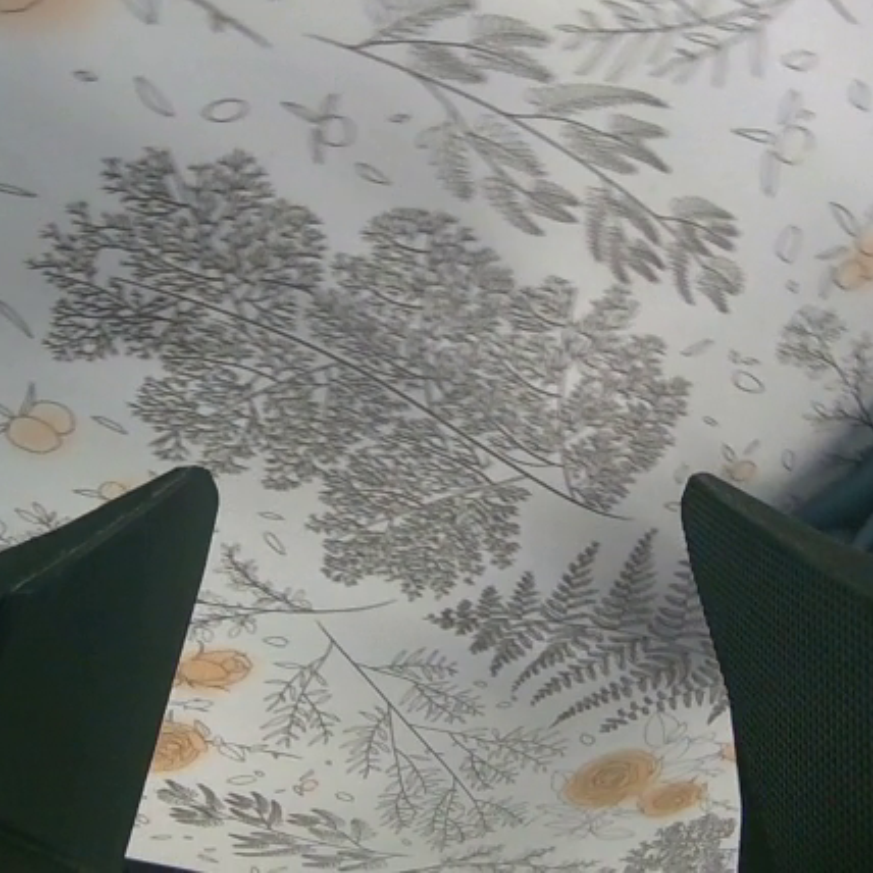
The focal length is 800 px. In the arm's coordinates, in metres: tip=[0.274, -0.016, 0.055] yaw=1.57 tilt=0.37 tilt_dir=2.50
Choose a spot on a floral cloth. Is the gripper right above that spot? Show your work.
Floral cloth: at (461, 221)
Going straight down, the gripper lands at: (402, 373)
Gap right in the image ≈ 0.013 m
Gap up in the image ≈ 0.035 m
Image right, in the arm's axes = (cos(yaw), sin(yaw)) = (cos(1.57), sin(1.57)) = (0.001, 1.000)
Image up, in the arm's axes = (-sin(yaw), cos(yaw)) = (-1.000, 0.001)
Move = gap right · image right + gap up · image up = 0.013 · (0.001, 1.000) + 0.035 · (-1.000, 0.001) = (-0.035, 0.013) m
Goal = tip + move = (0.274, -0.016) + (-0.035, 0.013) = (0.239, -0.003) m
Length of the move = √((-0.035)² + 0.013²) = 0.037 m
Lined up (within 0.02 m)? 0.037 ≥ 0.02, so no
